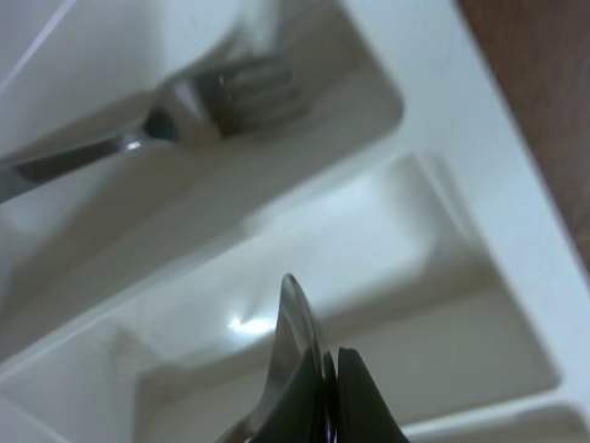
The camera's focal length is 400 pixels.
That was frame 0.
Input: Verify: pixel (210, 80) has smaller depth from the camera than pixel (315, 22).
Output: No
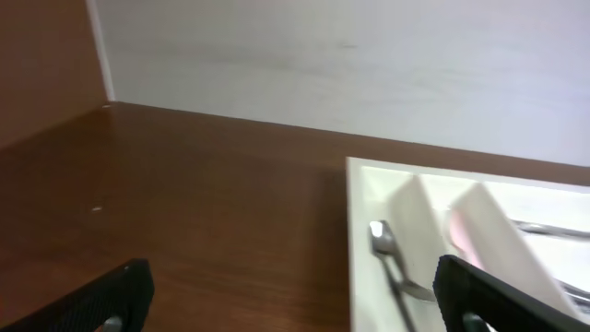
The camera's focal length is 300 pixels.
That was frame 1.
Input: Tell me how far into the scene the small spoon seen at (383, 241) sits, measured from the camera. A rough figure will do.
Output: Roughly 34 centimeters
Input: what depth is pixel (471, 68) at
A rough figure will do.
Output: Roughly 52 centimeters
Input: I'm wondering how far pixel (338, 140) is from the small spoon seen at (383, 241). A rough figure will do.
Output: Roughly 28 centimeters
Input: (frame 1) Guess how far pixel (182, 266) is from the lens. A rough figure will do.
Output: Roughly 30 centimeters
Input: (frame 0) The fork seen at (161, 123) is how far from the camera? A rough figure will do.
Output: Roughly 16 centimeters
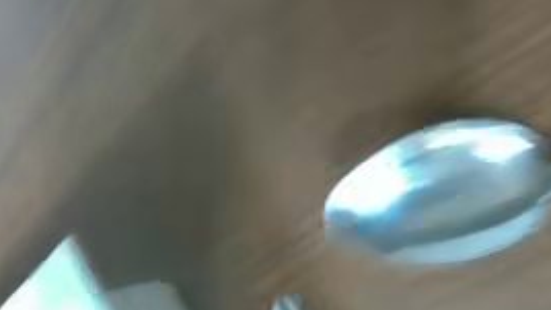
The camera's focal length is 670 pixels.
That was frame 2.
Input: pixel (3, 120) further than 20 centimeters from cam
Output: Yes
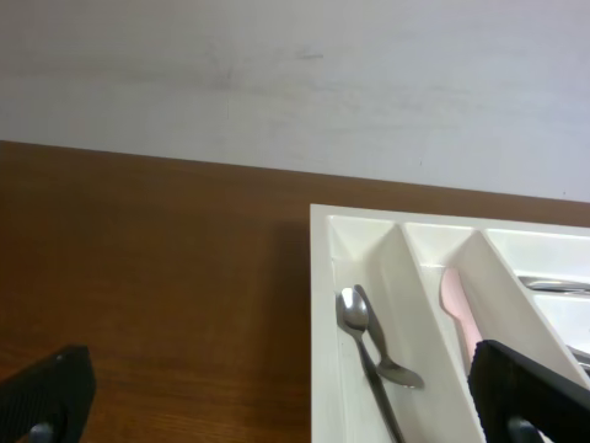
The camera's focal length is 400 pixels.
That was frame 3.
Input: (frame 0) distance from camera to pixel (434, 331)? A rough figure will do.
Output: Roughly 16 centimeters
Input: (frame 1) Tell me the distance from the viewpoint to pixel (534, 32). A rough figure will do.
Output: Roughly 48 centimeters
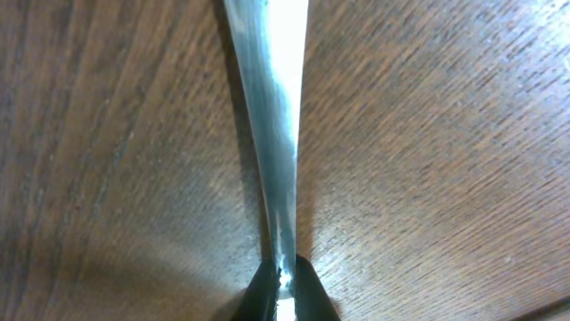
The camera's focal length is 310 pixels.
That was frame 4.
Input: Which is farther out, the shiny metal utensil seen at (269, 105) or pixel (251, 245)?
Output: Pixel (251, 245)
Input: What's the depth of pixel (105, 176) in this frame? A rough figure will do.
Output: Roughly 7 centimeters
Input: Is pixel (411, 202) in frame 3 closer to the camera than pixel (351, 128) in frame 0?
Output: No
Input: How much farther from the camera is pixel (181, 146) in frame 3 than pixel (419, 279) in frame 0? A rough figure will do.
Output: 46 centimeters
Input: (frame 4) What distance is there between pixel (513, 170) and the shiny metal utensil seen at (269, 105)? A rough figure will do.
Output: Roughly 5 centimeters
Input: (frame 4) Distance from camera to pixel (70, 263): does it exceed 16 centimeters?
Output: No
